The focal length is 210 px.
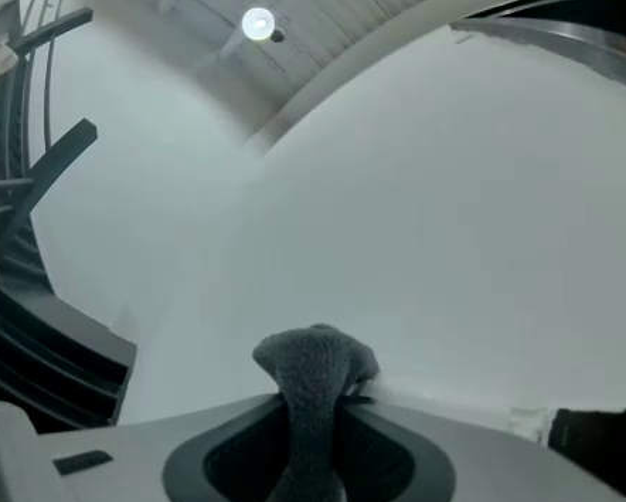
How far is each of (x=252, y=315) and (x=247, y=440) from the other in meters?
0.21

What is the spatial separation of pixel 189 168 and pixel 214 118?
3.632 feet

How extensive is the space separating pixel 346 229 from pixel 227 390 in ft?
0.75

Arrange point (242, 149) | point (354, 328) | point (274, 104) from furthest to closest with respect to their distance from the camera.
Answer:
1. point (274, 104)
2. point (242, 149)
3. point (354, 328)

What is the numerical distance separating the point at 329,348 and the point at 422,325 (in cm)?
6.2

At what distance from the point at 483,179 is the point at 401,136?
6.94 inches

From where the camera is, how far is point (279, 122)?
3.95m

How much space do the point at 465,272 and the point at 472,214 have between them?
0.05 meters

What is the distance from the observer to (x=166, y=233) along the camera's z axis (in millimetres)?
2345

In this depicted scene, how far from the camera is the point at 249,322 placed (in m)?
0.26

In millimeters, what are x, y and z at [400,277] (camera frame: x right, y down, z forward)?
(61, 17, 143)

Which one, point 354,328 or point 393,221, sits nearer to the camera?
point 354,328

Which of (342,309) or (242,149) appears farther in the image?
(242,149)

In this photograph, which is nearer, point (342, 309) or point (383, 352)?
point (383, 352)

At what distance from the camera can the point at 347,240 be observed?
0.714 feet

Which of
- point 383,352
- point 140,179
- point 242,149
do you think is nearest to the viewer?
point 383,352

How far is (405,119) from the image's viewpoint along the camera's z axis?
0.31 meters

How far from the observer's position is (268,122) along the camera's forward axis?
3.87 metres

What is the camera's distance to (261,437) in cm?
6.2

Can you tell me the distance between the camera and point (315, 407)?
7.5 cm

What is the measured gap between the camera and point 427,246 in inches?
5.64

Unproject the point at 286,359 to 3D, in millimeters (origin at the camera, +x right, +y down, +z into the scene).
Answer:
(-11, 46, 84)

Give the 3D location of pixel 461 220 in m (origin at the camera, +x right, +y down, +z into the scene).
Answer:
(0.104, -0.024, 0.135)
